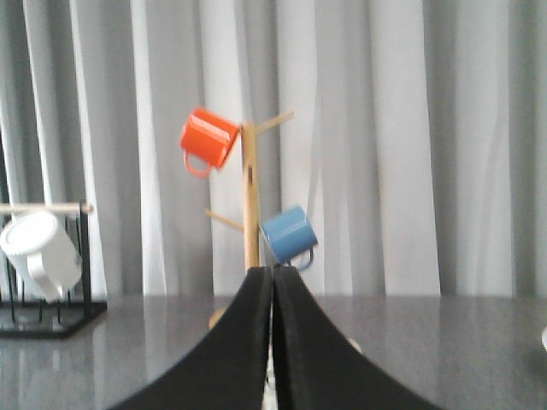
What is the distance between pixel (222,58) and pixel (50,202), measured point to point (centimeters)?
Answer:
Straight line: 42 centimeters.
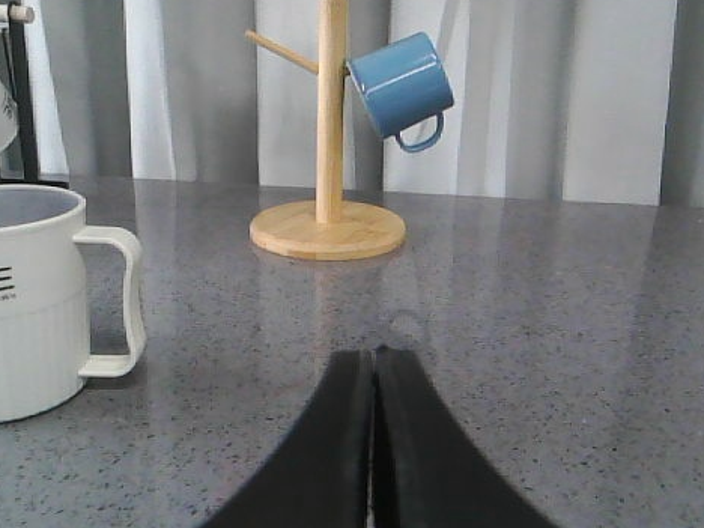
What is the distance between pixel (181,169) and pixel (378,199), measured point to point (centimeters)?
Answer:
Straight line: 22 centimeters.
